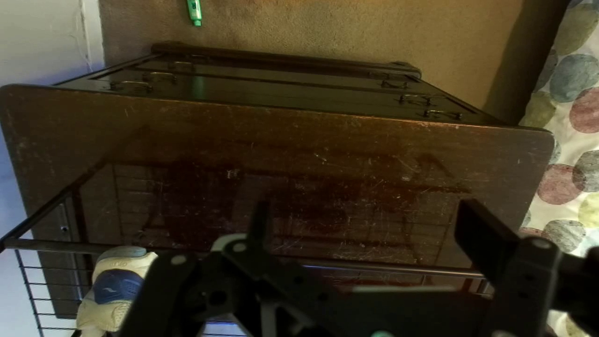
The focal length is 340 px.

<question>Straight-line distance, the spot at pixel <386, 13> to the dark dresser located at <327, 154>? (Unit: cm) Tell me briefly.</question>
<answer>About 78.1 cm apart.</answer>
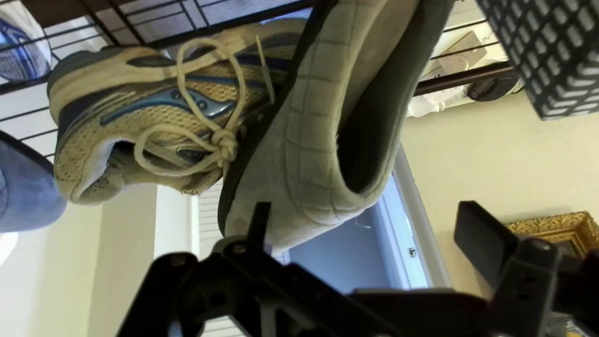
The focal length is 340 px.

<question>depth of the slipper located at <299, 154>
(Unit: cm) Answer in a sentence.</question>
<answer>It's 19.9 cm away.</answer>
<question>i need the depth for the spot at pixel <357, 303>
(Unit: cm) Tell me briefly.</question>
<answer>Looks like 8.1 cm.</answer>
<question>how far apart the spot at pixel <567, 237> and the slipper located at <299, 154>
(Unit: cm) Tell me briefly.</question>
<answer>About 111.4 cm.</answer>
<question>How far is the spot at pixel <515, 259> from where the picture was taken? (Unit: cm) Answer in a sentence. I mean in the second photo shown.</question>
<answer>I'd say 10.1 cm.</answer>
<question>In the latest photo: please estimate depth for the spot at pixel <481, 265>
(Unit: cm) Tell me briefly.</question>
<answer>Approximately 13.8 cm.</answer>
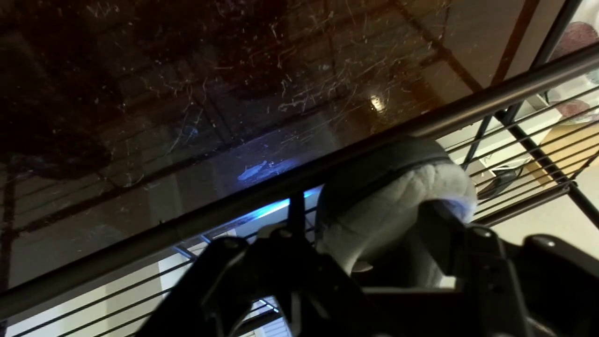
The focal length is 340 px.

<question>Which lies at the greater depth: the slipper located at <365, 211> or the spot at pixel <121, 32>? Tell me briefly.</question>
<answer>The spot at pixel <121, 32>, by depth.</answer>
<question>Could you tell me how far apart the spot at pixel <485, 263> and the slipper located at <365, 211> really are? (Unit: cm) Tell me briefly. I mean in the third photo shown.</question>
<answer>About 8.0 cm, straight-line.</answer>
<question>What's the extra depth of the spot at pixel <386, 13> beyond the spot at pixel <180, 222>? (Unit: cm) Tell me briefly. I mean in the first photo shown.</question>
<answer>Around 50.1 cm, I think.</answer>
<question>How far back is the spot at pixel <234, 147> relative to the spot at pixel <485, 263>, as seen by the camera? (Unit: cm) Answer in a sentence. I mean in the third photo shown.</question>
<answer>It's 27.6 cm farther away.</answer>
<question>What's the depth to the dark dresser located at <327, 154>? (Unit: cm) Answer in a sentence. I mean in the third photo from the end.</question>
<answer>That's 57.9 cm.</answer>
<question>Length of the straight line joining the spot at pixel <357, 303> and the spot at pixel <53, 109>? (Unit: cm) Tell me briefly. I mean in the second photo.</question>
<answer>Roughly 27.2 cm.</answer>
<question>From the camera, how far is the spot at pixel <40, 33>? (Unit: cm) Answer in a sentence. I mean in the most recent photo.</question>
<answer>I'd estimate 21.6 cm.</answer>
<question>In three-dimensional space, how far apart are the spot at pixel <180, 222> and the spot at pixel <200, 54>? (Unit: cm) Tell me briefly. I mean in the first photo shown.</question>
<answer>About 67.9 cm, straight-line.</answer>
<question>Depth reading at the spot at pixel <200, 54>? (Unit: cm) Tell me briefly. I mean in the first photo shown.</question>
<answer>Maybe 111.1 cm.</answer>
